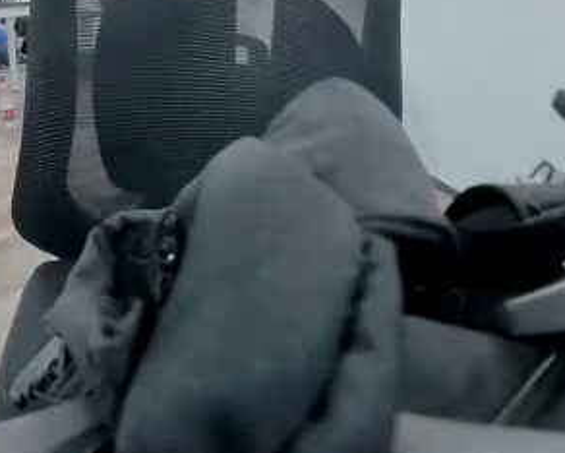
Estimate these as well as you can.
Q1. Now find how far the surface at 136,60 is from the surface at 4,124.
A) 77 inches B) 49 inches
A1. A

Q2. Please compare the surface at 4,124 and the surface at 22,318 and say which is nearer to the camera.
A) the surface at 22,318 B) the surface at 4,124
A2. A

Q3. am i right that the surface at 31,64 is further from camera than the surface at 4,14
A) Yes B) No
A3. B

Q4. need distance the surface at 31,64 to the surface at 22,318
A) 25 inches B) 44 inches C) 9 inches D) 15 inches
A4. C

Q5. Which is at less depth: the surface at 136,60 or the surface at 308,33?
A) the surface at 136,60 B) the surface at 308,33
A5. A

